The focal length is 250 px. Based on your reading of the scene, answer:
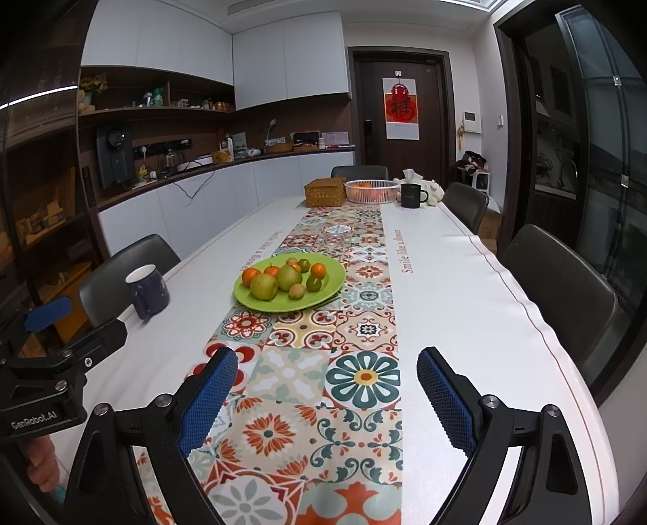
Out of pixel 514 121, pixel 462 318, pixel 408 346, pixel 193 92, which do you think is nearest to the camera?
pixel 408 346

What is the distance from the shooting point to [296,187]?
2.108 meters

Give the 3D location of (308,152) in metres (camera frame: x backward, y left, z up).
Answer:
(-1.951, 0.163, 1.087)

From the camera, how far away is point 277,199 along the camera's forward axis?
4.288 ft

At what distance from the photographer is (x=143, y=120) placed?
3.643ft

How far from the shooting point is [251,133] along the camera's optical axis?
2.147 meters

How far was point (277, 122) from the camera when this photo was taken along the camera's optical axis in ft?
6.770

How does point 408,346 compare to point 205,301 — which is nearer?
point 408,346

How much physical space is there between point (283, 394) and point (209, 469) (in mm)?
133

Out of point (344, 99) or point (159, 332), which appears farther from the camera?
point (344, 99)

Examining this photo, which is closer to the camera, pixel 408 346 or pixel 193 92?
pixel 408 346

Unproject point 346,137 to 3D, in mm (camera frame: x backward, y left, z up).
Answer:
(-2041, -176, 1306)

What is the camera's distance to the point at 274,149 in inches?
80.66

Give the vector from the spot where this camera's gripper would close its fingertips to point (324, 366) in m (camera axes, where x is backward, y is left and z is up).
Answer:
(-0.185, 0.005, -0.079)

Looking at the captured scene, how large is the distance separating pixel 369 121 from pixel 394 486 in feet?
8.685

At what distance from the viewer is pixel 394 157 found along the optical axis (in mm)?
2260

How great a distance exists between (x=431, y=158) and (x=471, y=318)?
238.8 cm

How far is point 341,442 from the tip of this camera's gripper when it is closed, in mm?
161

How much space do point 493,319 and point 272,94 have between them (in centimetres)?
226.1

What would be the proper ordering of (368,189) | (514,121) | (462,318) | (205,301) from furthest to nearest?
(514,121), (368,189), (205,301), (462,318)

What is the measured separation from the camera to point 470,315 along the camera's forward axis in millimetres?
373

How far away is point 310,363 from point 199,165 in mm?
1532

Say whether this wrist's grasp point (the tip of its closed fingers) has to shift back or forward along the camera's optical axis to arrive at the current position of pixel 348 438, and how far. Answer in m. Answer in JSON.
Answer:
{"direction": "forward", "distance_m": 0.092}

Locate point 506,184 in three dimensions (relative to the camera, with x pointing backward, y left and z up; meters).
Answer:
(-1.503, -1.423, 0.743)

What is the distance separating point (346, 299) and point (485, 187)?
2126mm

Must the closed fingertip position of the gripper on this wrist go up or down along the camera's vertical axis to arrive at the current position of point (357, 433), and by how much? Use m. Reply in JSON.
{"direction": "down", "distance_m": 0.128}

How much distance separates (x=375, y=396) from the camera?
26.5cm
